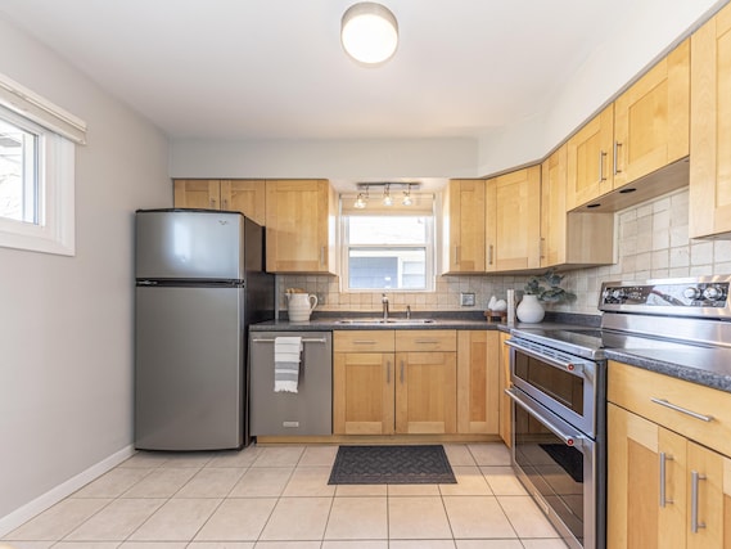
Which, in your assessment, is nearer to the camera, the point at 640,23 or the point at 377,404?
the point at 640,23

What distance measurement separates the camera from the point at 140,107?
268 centimetres

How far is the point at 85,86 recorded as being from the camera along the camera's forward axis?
7.63 ft

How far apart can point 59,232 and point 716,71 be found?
3.04 m

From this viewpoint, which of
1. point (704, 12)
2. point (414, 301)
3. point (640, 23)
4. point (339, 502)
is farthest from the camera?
point (414, 301)

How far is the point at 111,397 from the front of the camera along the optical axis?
2.49 m

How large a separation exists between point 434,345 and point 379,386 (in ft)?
1.66

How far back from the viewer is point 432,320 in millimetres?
3264

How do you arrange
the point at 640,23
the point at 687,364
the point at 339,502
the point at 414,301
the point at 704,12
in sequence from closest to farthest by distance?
the point at 687,364 → the point at 704,12 → the point at 640,23 → the point at 339,502 → the point at 414,301

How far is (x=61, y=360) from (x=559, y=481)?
2591 mm

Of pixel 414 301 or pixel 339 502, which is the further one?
pixel 414 301

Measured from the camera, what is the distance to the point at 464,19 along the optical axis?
5.70ft

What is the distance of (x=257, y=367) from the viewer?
9.22ft

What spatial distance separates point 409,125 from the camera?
9.33ft

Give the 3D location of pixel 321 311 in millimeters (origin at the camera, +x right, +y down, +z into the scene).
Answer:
(-391, 340, 3495)

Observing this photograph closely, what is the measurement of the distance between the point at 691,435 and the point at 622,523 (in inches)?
19.9

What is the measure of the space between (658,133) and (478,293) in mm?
2051

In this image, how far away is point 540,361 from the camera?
6.21ft

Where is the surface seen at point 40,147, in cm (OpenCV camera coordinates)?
(-174, -68, 212)

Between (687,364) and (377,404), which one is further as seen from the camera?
(377,404)

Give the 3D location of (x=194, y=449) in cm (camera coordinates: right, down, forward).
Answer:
(-117, 120, 267)

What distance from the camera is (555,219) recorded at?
2491mm

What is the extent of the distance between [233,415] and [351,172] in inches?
79.9
